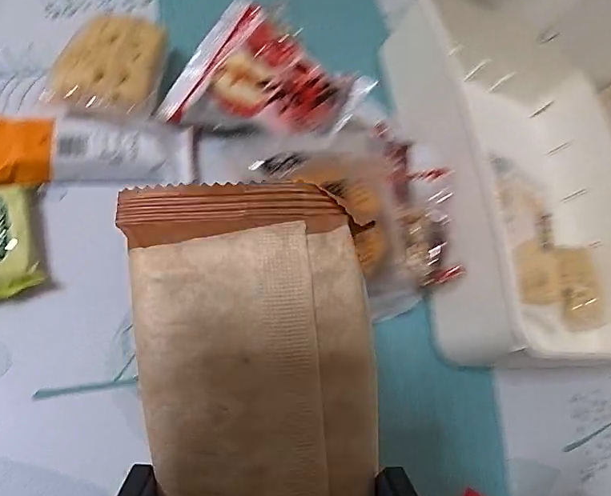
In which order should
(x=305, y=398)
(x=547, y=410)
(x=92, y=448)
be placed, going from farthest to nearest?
(x=547, y=410) → (x=92, y=448) → (x=305, y=398)

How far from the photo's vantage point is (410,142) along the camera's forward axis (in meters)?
0.352

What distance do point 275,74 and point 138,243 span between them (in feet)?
0.674

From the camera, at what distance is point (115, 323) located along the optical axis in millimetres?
247

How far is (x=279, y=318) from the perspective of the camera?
109mm

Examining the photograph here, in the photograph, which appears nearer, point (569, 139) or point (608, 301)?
point (608, 301)

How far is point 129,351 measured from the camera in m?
0.245

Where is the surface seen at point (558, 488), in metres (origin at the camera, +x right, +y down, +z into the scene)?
(0.226, 0.193, 0.349)

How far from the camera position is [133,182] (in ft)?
0.930

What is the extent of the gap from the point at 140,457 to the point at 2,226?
0.143m

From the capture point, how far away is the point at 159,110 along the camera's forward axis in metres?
0.289

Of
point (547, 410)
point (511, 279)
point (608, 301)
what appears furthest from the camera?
point (608, 301)

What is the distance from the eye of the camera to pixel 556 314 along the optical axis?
0.417 meters

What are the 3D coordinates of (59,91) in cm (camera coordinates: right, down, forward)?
(-13.8, -9.8, 25.3)

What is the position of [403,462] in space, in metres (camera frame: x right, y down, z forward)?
(0.066, 0.135, 0.291)

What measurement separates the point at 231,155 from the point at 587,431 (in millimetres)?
395

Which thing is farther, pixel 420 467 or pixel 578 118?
pixel 578 118

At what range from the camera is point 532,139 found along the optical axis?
51.2 cm

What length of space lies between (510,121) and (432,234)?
0.272 m

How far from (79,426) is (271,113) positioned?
20.5 centimetres

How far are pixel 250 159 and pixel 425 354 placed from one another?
0.583 ft

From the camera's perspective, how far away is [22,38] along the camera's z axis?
0.954ft

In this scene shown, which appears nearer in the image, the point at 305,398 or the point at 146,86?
the point at 305,398
